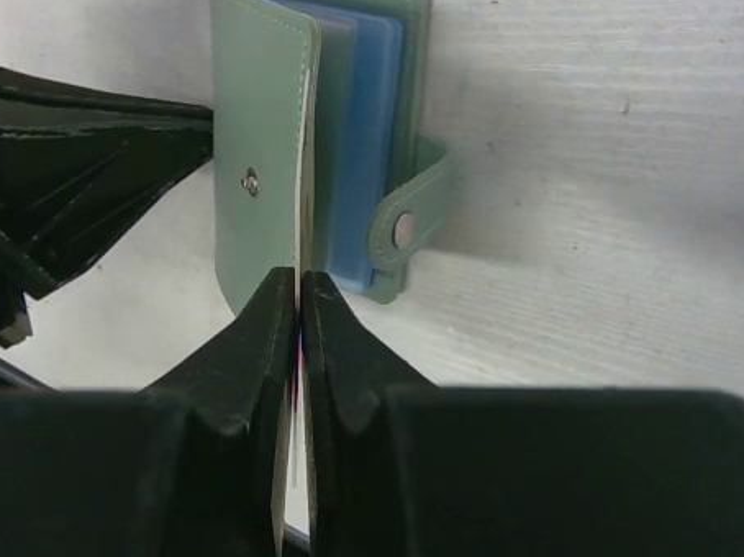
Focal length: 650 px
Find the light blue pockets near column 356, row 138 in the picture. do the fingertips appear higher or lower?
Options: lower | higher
lower
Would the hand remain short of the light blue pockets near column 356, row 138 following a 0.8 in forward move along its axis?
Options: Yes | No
Yes
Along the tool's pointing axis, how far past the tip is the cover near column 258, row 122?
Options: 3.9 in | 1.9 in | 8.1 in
1.9 in
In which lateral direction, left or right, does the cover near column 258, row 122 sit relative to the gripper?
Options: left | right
left
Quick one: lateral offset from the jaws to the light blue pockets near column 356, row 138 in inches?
right: 0.6 in
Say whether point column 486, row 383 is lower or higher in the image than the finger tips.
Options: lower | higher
lower
